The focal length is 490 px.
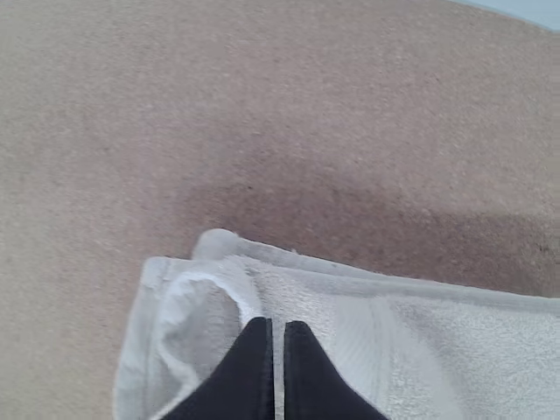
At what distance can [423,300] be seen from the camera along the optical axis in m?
0.215

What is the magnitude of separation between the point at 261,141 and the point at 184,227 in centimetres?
5.6

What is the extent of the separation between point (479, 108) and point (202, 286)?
0.165 meters

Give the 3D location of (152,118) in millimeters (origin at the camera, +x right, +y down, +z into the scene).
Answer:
(-68, -52, 234)

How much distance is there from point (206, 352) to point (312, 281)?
59mm

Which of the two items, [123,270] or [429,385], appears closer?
[429,385]

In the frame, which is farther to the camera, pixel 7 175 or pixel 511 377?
pixel 7 175

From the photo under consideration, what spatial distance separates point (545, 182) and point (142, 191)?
212 mm

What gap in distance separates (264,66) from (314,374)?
0.196m

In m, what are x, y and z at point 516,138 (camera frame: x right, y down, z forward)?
(0.122, -0.044, 0.226)

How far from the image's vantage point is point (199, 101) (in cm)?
23.4

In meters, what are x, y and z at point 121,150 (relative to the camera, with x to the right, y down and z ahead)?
(-0.085, -0.037, 0.234)

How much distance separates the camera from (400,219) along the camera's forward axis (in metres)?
0.227

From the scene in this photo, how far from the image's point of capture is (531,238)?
22.4 cm

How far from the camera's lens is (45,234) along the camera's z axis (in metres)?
0.234

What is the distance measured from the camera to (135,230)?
0.759 feet

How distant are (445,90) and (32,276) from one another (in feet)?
0.803

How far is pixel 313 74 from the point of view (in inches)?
9.16

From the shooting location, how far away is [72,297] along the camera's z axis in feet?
0.759

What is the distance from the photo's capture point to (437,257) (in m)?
0.226

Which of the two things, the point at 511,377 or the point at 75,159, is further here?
the point at 75,159
